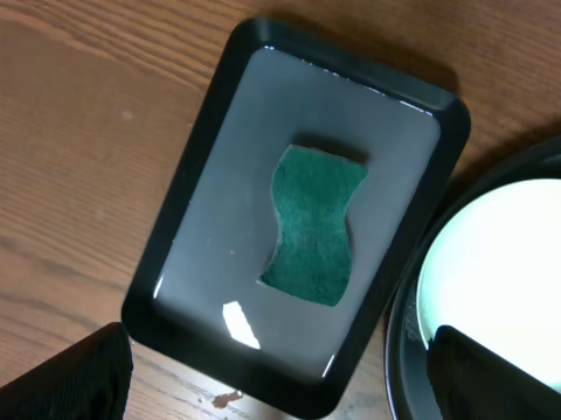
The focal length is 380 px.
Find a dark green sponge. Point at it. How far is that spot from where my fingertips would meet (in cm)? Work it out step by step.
Where the fingertips would meet: at (275, 344), depth ≈ 9.5 cm
Dark green sponge: at (317, 179), depth ≈ 28.8 cm
Ahead = object depth - fingertip depth = 28.8 - 9.5 = 19.3 cm
Right of the fingertips ≈ 3.0 cm
Down from the fingertips ≈ -5.7 cm
Distance = sqrt(ahead^2 + right^2 + down^2) = sqrt(19.3^2 + 3.0^2 + (-5.7)^2) = 20.3 cm
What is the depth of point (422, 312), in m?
0.307
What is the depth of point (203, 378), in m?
0.345
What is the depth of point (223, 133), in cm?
32.3
